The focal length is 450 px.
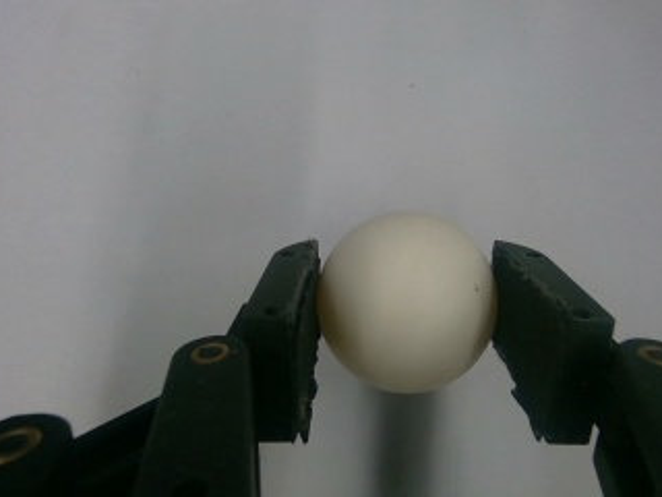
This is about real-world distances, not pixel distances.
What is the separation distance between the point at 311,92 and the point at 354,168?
0.04 m

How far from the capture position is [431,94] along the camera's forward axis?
158mm

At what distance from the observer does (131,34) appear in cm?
18.7

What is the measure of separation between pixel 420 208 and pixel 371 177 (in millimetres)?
20

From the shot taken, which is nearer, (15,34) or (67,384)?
(67,384)

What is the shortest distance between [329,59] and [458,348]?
0.13 m

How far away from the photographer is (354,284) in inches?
3.18

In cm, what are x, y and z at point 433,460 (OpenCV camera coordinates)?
(3.1, 6.3, 13.1)

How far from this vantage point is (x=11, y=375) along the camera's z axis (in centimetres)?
16.2

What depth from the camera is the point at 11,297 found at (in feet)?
0.56

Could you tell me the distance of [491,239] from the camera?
0.14 metres

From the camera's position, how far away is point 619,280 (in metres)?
0.13

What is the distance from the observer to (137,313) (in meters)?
0.16

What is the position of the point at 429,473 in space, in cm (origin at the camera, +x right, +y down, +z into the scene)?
(2.9, 6.6, 13.0)

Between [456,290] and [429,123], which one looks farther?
[429,123]

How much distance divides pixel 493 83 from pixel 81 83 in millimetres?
159

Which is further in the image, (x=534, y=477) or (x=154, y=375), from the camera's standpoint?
(x=154, y=375)

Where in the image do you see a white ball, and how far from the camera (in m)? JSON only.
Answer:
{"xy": [408, 305], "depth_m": 0.076}
